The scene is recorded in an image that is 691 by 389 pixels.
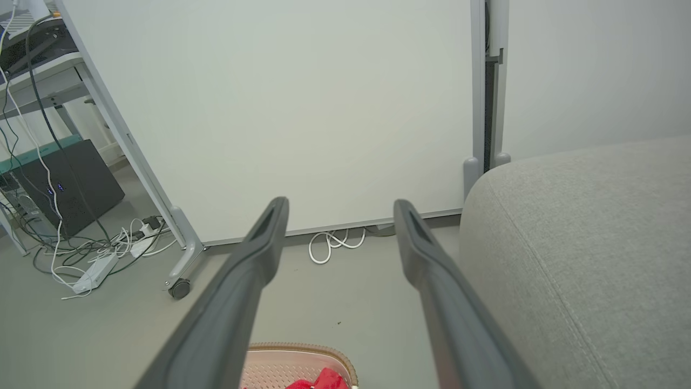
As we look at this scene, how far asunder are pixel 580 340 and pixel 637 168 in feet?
0.88

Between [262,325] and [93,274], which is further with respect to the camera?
[93,274]

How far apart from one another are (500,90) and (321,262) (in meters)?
0.69

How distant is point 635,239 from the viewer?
237 millimetres

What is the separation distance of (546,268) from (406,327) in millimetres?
410

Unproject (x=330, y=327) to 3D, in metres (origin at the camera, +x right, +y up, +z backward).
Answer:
(-0.031, -0.328, -0.641)

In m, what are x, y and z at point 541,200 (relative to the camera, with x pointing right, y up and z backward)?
(0.256, -0.010, -0.336)

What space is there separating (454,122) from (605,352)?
0.58 metres

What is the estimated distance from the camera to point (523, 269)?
287mm

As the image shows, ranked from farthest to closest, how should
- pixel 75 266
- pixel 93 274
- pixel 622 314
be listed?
pixel 75 266 > pixel 93 274 > pixel 622 314

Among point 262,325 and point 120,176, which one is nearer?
point 262,325

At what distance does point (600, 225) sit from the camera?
267 millimetres

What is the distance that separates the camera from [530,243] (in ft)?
0.98

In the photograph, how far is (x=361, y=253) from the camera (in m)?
0.85

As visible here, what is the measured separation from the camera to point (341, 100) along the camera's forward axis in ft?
2.21

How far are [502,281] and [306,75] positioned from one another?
59.2 centimetres

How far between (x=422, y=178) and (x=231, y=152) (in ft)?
1.84

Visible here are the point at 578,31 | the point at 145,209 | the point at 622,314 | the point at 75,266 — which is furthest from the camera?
the point at 145,209

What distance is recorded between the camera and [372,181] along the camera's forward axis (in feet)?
2.56

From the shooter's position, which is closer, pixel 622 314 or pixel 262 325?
pixel 622 314

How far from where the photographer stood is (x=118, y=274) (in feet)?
3.48

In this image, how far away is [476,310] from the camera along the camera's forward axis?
0.06 metres

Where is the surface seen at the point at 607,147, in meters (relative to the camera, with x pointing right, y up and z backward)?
(0.429, 0.075, -0.410)
